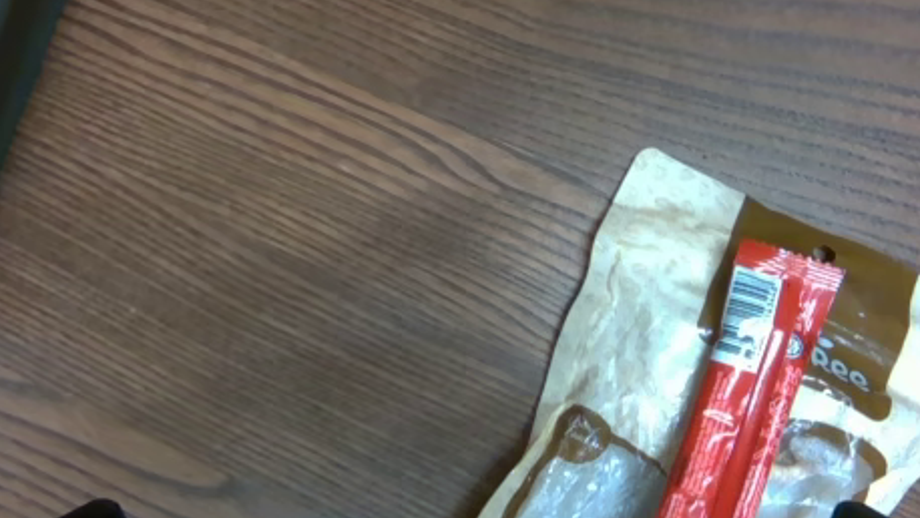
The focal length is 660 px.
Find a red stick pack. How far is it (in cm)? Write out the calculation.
Pixel: (784, 286)
Edges: (691, 422), (775, 452)
Size in the image = √((775 − 691)² + (452 − 422)²) = 89 px
Physical size ≈ 2.7 cm
Distance from the camera = focal length × physical size / size in the image = 660 × 2.7 / 89 = 20.0 cm
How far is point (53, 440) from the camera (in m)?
0.268
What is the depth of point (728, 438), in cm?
21.2
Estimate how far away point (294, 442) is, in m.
0.261
